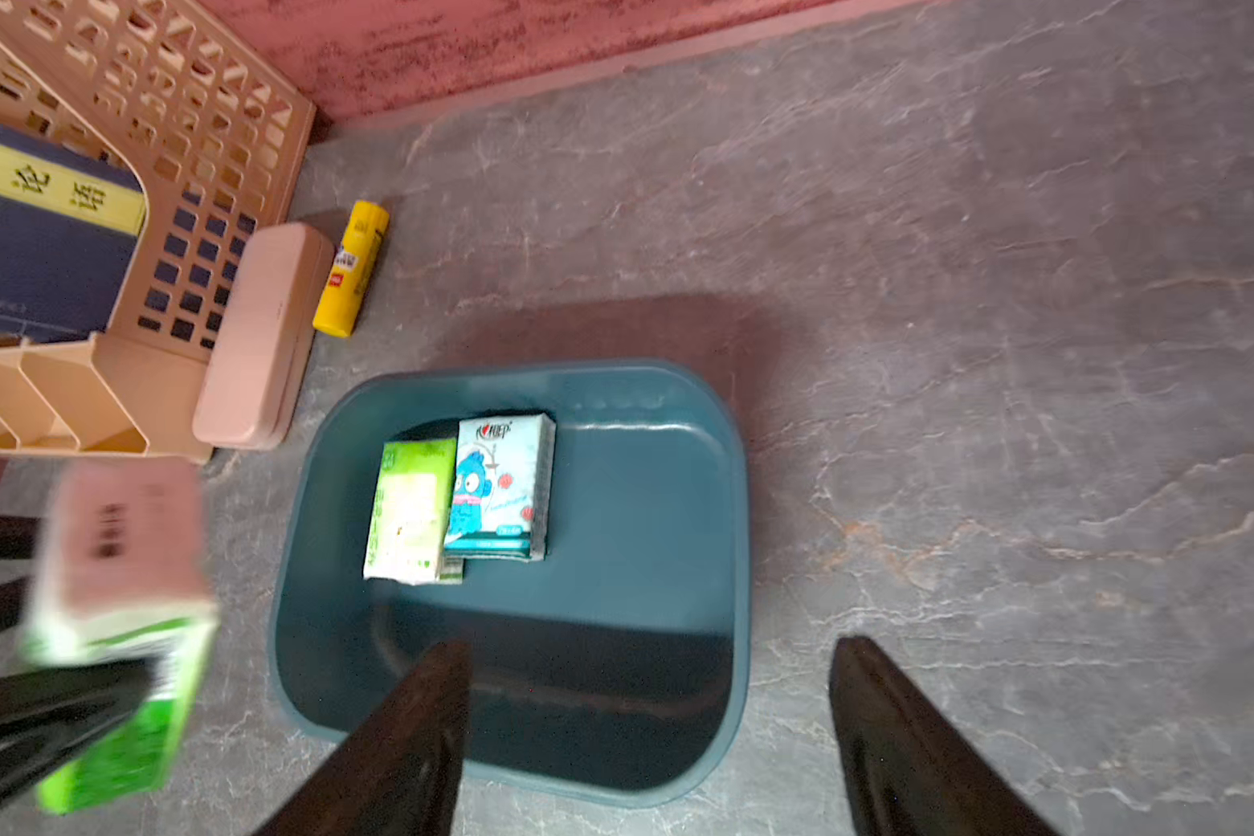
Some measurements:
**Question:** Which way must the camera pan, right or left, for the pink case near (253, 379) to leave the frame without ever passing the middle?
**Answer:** right

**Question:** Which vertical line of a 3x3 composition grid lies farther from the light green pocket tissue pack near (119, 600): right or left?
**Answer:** right

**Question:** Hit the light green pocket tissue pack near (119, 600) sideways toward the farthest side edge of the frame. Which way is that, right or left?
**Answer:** right

